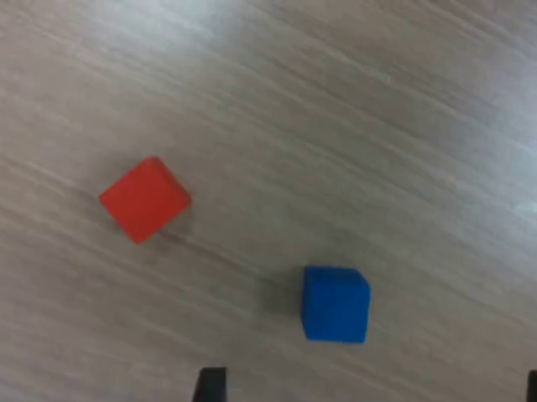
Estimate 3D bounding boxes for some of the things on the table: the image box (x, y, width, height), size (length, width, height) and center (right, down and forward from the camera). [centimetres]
- blue cube: [301, 266, 70, 77]; [2.6, 2.6, 2.9]; [2.8, 4.4, 22.6] cm

